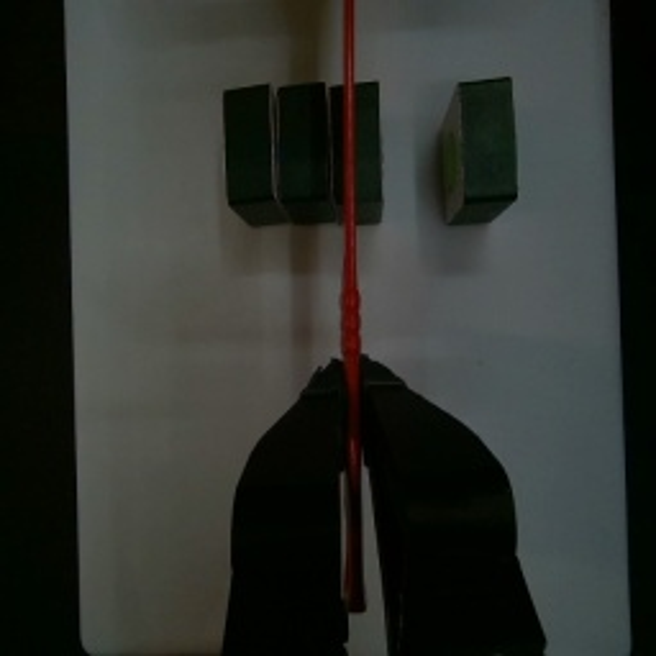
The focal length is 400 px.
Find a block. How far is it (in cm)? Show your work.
Position in the image: (249, 114)
Opposite edges: (226, 159), (274, 154)
Size in pixels = sqrt((274 - 226)^2 + (159 - 154)^2) = 48 px
True size ≈ 2.0 cm
Depth = focal length * true size / size in pixels = 400 * 2.0 / 48 = 16.7 cm
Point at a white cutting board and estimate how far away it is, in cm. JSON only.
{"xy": [196, 329], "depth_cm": 20.4}
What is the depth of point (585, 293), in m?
0.189
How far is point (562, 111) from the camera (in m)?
0.190
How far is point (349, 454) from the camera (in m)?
0.109
